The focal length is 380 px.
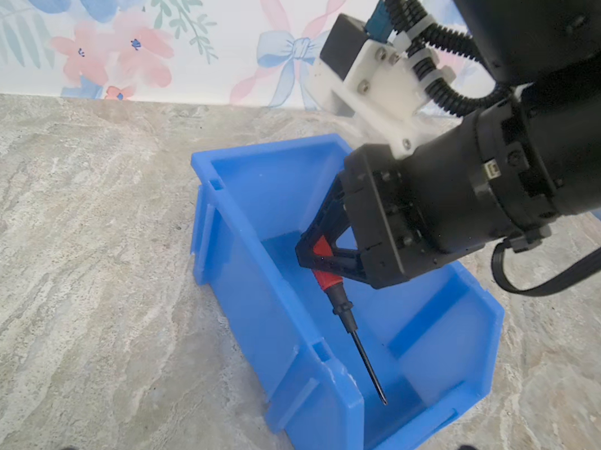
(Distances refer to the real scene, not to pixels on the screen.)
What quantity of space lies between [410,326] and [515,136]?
8.09 inches

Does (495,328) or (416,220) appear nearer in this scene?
(416,220)

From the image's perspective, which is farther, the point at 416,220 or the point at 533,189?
the point at 416,220

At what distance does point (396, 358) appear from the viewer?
1.167ft

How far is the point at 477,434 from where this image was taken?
337 millimetres

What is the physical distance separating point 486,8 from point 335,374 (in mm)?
162

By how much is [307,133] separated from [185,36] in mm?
209

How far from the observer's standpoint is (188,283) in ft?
1.13

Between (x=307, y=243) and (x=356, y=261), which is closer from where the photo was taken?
(x=356, y=261)

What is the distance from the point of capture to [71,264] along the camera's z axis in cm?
31.8

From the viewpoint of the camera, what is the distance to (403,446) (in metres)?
0.25

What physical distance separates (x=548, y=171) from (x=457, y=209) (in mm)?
37

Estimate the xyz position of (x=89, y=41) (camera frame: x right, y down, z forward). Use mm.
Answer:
(-264, -213, 464)

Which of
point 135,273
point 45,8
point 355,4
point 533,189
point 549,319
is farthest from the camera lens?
point 355,4

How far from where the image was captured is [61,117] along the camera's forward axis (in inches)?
17.27

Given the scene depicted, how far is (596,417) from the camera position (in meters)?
0.40

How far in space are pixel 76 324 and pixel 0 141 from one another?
23.7cm

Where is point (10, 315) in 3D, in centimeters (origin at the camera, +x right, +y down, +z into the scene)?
(-22.6, 6.6, 27.3)

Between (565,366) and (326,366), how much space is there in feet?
1.19

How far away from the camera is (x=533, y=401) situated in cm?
38.2

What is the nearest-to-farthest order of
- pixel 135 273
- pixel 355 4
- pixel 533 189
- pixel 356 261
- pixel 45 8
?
pixel 533 189 < pixel 356 261 < pixel 135 273 < pixel 45 8 < pixel 355 4

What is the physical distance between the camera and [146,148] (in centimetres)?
45.0

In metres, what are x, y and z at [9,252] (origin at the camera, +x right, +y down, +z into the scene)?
(-0.253, 0.022, 0.306)
